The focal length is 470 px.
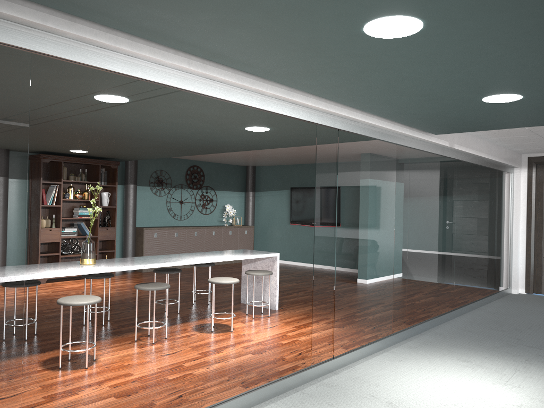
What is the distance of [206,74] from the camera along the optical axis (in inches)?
101

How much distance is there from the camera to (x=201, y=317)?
17.3ft

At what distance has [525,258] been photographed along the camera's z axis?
7380 millimetres

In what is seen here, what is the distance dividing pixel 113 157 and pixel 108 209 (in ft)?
3.20

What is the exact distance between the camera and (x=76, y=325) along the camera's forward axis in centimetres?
480

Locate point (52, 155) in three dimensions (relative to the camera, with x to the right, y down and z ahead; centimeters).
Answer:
(-340, -74, 728)

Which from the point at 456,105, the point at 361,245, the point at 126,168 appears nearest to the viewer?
the point at 456,105

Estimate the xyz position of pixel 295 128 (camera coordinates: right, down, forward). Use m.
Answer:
(0.23, -0.74, 4.60)

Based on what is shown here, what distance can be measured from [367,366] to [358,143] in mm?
1813

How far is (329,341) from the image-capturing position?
3.64m

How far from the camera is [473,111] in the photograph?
3.65 m

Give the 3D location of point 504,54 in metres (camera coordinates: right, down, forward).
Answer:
(1.14, -0.73, 2.32)

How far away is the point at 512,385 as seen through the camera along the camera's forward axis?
3.43m

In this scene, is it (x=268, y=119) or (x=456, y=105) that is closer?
(x=456, y=105)

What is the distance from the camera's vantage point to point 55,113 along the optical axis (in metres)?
4.15

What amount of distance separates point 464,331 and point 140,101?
12.9 feet

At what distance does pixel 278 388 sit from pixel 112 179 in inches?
237

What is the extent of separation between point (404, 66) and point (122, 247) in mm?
7226

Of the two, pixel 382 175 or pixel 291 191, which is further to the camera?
pixel 291 191

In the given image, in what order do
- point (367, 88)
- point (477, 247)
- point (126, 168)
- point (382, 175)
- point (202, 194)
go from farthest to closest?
point (202, 194) > point (126, 168) > point (477, 247) > point (382, 175) > point (367, 88)

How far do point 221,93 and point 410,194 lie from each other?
2613 millimetres

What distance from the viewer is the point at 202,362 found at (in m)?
3.79

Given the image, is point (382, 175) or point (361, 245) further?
point (382, 175)
